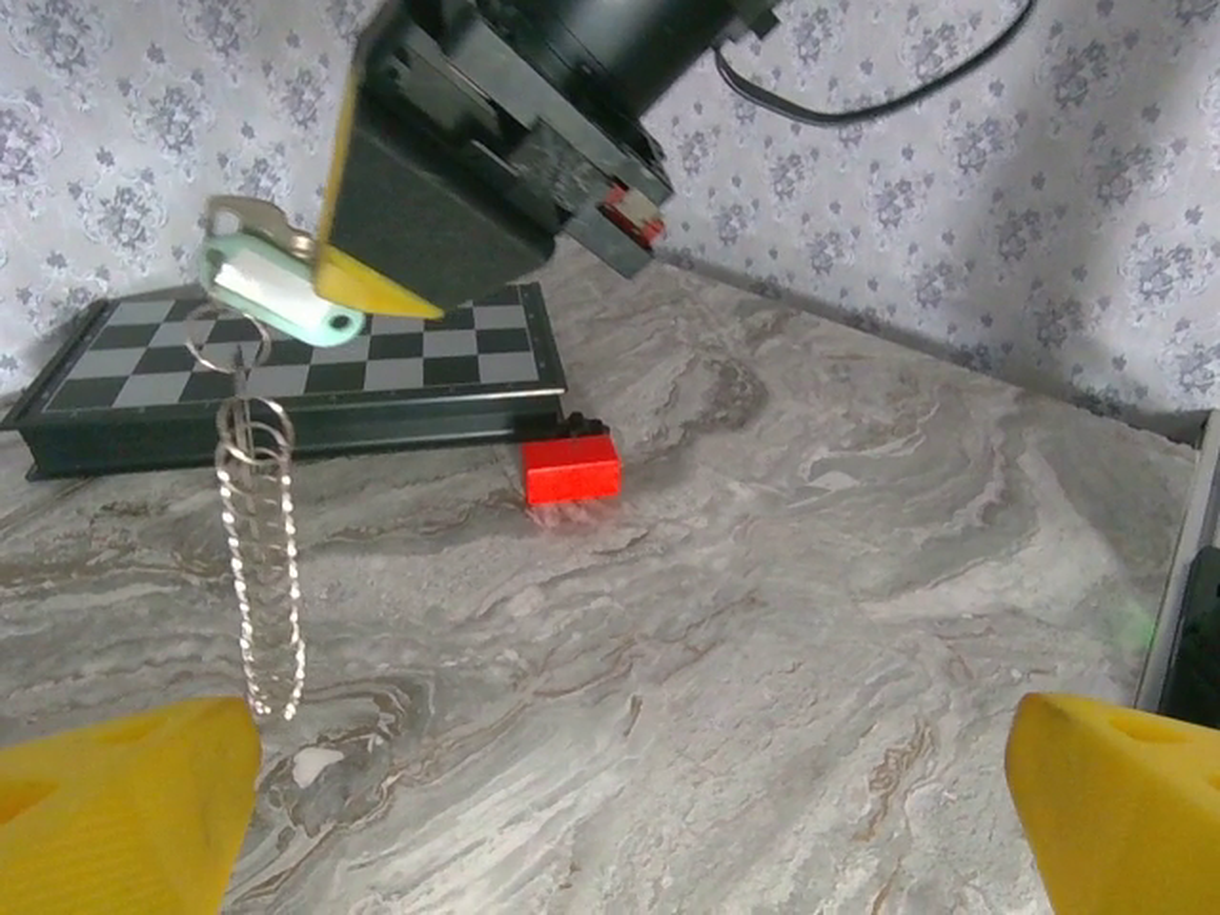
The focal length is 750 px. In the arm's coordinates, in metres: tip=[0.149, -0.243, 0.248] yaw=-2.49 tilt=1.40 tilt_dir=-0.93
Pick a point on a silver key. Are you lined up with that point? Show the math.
Silver key: pixel (239, 214)
Where the gripper would land if lowered vertically: below the picture
Gap right in the picture: about -0.102 m
Gap up in the picture: about 0.137 m
Picture right, in the arm's axes = (cos(yaw), sin(yaw)) = (cos(-2.49), sin(-2.49)) = (-0.795, -0.606)
Picture up, in the arm's axes = (-sin(yaw), cos(yaw)) = (0.606, -0.795)
Move = gap right * picture right + gap up * picture up = -0.102 * (-0.795, -0.606) + 0.137 * (0.606, -0.795) = (0.164, -0.047) m
Goal = tip + move = (0.149, -0.243) + (0.164, -0.047) = (0.313, -0.290) m
Length of the move = sqrt(0.164^2 + (-0.047)^2) = 0.171 m
Lined up (within 0.02 m)? 0.171 >= 0.02, so no
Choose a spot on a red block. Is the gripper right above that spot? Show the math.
Red block: pixel (574, 467)
Where the gripper would land if lowered vertically: below the picture
Gap right in the picture: about -0.023 m
Gap up in the picture: about 0.327 m
Picture right, in the arm's axes = (cos(yaw), sin(yaw)) = (cos(-2.49), sin(-2.49)) = (-0.795, -0.606)
Picture up, in the arm's axes = (-sin(yaw), cos(yaw)) = (0.606, -0.795)
Move = gap right * picture right + gap up * picture up = -0.023 * (-0.795, -0.606) + 0.327 * (0.606, -0.795) = (0.216, -0.246) m
Goal = tip + move = (0.149, -0.243) + (0.216, -0.246) = (0.365, -0.489) m
Length of the move = sqrt(0.216^2 + (-0.246)^2) = 0.327 m
Lined up (within 0.02 m)? 0.327 >= 0.02, so no
